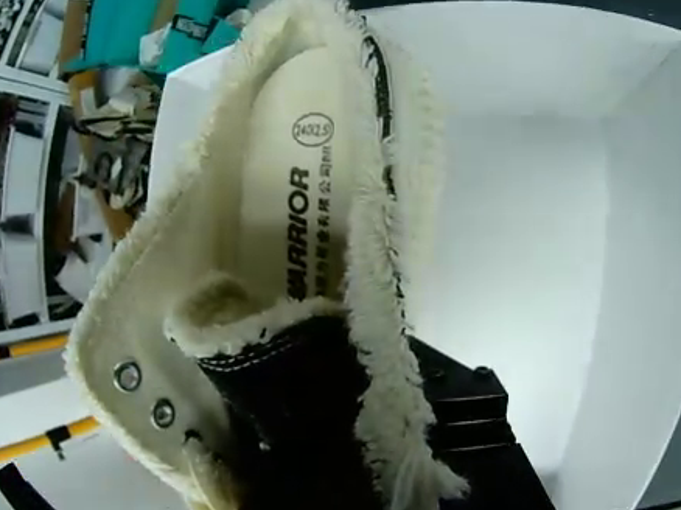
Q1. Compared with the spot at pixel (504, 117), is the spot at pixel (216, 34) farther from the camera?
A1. Yes

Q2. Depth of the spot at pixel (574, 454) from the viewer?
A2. Roughly 19 centimetres

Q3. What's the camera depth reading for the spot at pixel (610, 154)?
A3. Roughly 18 centimetres

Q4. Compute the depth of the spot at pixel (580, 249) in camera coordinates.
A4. Roughly 20 centimetres

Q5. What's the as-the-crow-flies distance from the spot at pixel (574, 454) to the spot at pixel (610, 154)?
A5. Roughly 26 centimetres

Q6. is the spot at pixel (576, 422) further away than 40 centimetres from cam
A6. No

